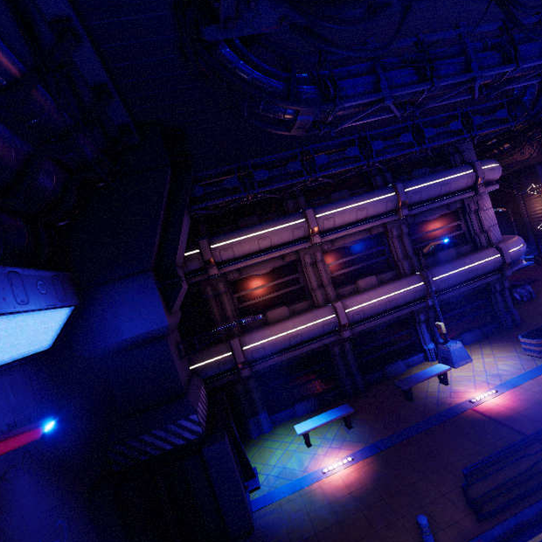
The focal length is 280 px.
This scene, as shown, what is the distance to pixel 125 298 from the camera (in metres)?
8.39

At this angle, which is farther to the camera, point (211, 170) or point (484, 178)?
point (484, 178)

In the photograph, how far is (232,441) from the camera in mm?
10038

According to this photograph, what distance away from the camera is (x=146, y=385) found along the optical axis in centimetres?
872

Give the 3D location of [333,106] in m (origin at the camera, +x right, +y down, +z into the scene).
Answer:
(1.34, -3.53, 6.04)

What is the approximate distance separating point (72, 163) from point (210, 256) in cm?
598

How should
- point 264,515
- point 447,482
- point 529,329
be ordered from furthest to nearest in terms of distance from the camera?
point 529,329
point 264,515
point 447,482

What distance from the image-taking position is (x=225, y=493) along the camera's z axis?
8059 mm

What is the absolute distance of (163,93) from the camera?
7.75 meters

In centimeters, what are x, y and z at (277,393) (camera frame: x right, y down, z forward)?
(32, 601, 1363)

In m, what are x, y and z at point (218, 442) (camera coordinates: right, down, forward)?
(-1.55, 5.03, 8.13)

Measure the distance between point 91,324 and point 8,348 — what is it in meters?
2.22

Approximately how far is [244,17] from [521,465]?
1245cm

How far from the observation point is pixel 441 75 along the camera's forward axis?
22.2 ft

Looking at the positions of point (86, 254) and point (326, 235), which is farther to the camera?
point (326, 235)

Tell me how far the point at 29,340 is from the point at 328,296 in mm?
11271

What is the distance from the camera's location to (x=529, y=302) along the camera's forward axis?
18.6 m

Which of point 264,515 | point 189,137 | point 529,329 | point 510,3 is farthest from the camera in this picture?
point 529,329

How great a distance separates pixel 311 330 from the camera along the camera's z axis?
12.9 metres

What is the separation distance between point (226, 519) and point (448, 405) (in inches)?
352

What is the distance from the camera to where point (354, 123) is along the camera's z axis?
7217mm

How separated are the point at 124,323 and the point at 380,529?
8.85 m

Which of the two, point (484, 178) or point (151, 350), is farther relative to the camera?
point (484, 178)
